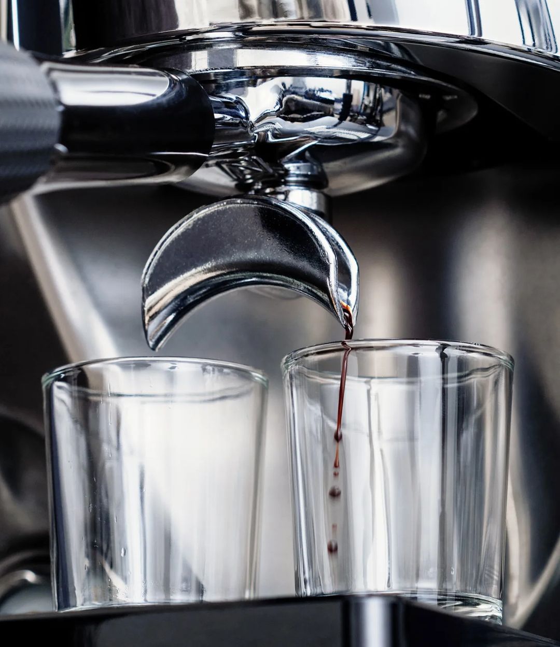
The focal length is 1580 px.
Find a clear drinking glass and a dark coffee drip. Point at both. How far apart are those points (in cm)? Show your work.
Clear drinking glass: at (401, 470), depth ≈ 39.9 cm
Dark coffee drip: at (338, 431), depth ≈ 40.6 cm
Gap across the image ≈ 1.8 cm
Depth gap = 40.6 - 39.9 = 0.7 cm
Distance = sqrt(gap across the image^2 + depth gap^2) = sqrt(1.8^2 + 0.7^2) = 1.9 cm
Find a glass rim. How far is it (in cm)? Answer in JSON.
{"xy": [396, 344], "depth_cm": 40.4}
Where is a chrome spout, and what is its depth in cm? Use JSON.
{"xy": [245, 260], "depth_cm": 41.8}
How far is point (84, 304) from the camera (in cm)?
49.6
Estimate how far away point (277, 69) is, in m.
0.398
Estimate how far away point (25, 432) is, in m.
0.488
